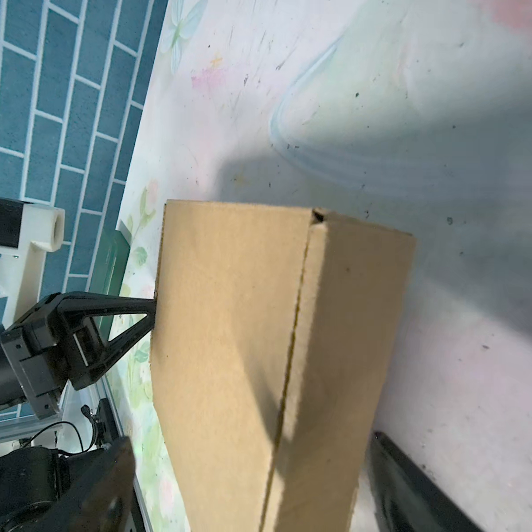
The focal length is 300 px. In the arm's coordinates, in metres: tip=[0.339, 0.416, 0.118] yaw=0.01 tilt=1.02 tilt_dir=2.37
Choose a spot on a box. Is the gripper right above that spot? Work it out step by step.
Box: at (228, 344)
Spot straight below the gripper: (258, 445)
Error right in the picture ≈ -0.024 m
Error up in the picture ≈ 0.029 m
Picture right, in the arm's axes = (cos(yaw), sin(yaw)) = (cos(0.01), sin(0.01)) = (1.000, 0.010)
Picture up, in the arm's axes = (-sin(yaw), cos(yaw)) = (-0.010, 1.000)
Move = error right × picture right + error up × picture up = -0.024 × (1.000, 0.010) + 0.029 × (-0.010, 1.000) = (-0.024, 0.029) m
Goal = tip + move = (0.339, 0.416) + (-0.024, 0.029) = (0.315, 0.445) m
Distance to move = √((-0.024)² + 0.029²) = 0.038 m
Lined up (within 0.02 m)? 0.038 ≥ 0.02, so no
